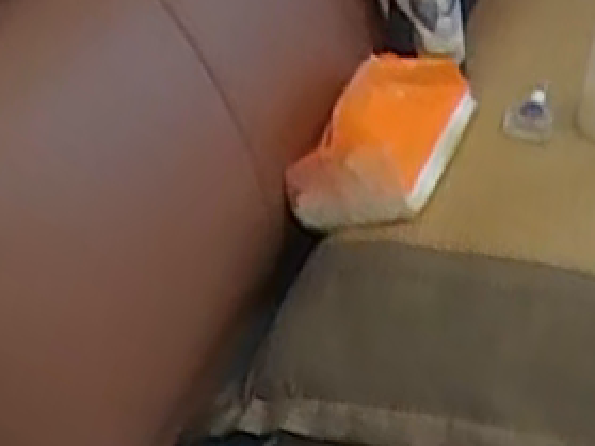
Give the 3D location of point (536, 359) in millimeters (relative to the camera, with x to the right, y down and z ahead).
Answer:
(157, 90, 824)

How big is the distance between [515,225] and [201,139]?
0.24 meters

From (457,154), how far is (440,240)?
0.07 metres

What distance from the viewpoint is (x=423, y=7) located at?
3.343ft

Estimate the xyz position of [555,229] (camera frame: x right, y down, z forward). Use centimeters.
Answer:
(19.3, 0.4, 93.8)

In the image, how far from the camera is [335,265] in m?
0.91

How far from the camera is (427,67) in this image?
982 mm

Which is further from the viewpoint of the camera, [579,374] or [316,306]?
[316,306]

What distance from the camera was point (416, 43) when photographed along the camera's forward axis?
1034 millimetres

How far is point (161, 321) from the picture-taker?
0.88 meters

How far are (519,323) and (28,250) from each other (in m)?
0.32

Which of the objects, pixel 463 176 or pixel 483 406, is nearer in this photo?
pixel 483 406

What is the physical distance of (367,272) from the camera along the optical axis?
0.89 meters

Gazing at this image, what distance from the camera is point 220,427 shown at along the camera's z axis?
898 millimetres

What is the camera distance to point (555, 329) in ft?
2.73

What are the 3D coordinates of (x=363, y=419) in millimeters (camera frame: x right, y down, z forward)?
(43, 128, 824)

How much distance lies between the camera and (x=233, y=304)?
0.91 meters

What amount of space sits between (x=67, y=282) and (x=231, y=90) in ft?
0.56

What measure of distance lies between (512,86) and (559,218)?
0.44m

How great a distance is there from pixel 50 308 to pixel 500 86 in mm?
693
